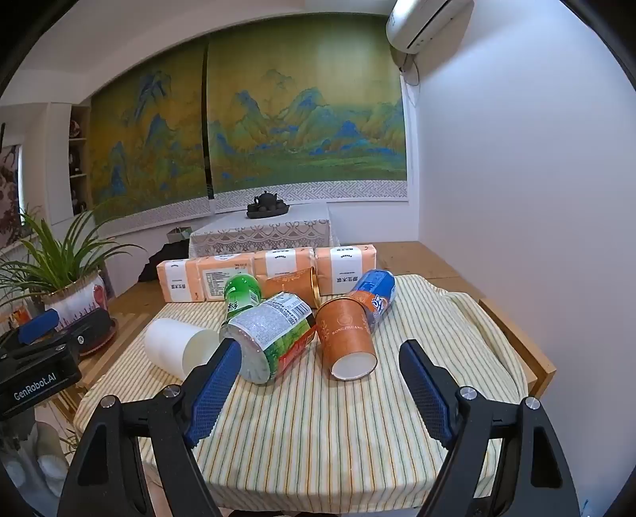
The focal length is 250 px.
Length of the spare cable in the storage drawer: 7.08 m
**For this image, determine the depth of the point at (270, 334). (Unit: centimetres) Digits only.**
24.7

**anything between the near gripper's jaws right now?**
No, it isn't holding anything

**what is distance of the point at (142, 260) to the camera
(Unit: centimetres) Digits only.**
189.3

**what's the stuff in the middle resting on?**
A striped cloth on a wooden table

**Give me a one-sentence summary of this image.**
A robot gripper's open jaws face a cluster of cups, cans and orange-and-white packs on a table, with a potted plant to the left and landscape-painted blinds behind.

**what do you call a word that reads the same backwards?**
A palindrome

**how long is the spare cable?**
The spare cable is 7.08 m long.

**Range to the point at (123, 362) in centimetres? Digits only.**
28.4

